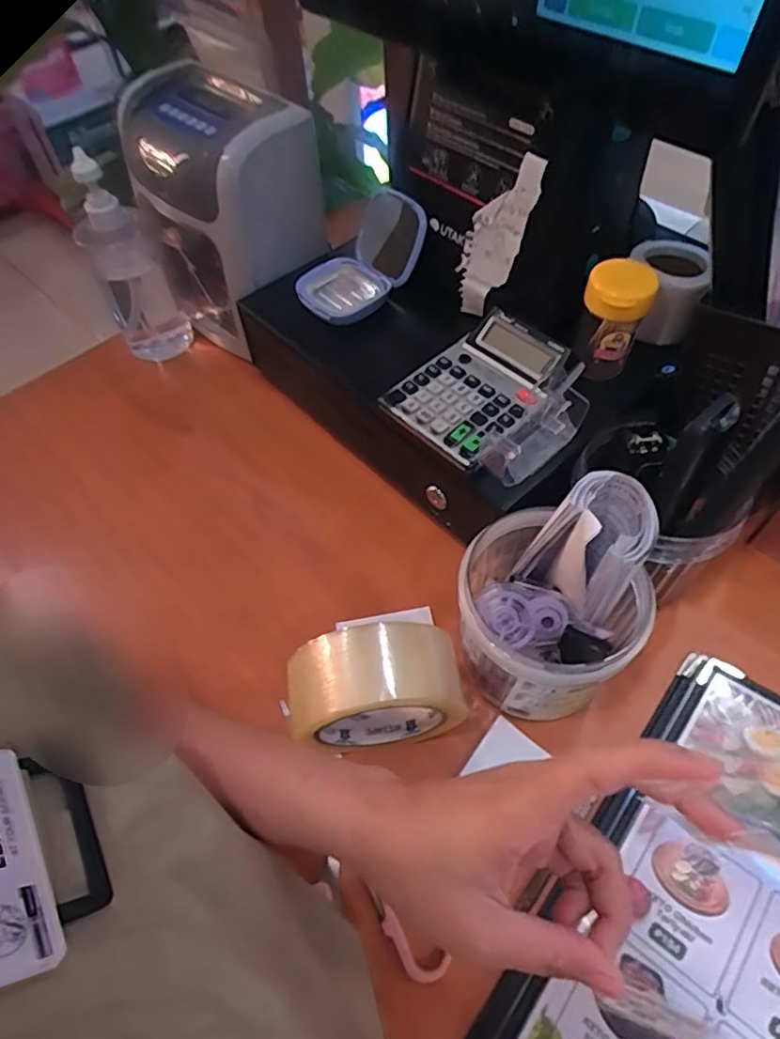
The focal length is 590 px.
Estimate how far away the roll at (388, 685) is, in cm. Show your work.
Edge pixels: (286, 685), (462, 685)
Actual size ≈ 11.2 cm
Size in pixels = 462 − 286 = 176 px
Distance = focal length × actual size / size in pixels = 590 × 11.2 / 176 = 37.5 cm
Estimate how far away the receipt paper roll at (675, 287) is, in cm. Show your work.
Edge pixels: (669, 240), (669, 346)
Actual size ≈ 8.5 cm
Size in pixels = 346 − 240 = 106 px
Distance = focal length × actual size / size in pixels = 590 × 8.5 / 106 = 47.3 cm
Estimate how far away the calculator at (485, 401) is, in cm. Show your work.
Edge pixels: (420, 437), (529, 329)
Actual size ≈ 11.4 cm
Size in pixels = √((529 − 420)² + (437 − 329)²) = 153 px
Distance = focal length × actual size / size in pixels = 590 × 11.4 / 153 = 44.0 cm
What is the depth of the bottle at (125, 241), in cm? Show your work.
Edge pixels: (72, 149), (177, 357)
Actual size ≈ 23.2 cm
Size in pixels = √((177 − 72)² + (357 − 149)²) = 233 px
Distance = focal length × actual size / size in pixels = 590 × 23.2 / 233 = 58.7 cm
